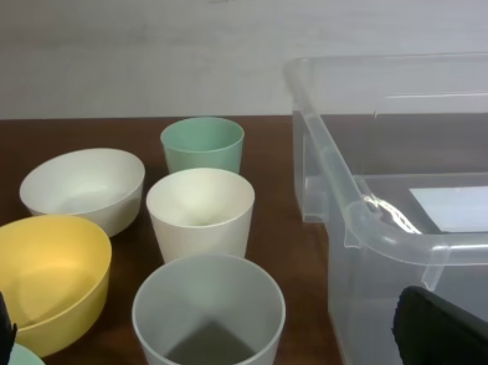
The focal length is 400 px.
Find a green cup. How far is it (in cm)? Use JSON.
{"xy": [201, 140], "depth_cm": 41.0}
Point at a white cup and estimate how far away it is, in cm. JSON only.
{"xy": [199, 200], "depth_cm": 33.1}
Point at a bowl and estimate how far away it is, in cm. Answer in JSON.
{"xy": [41, 258], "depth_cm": 34.3}
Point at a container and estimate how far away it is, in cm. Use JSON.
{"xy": [450, 142], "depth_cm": 42.2}
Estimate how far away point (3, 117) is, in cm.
66.7
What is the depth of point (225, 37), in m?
0.578
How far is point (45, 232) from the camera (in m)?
0.339
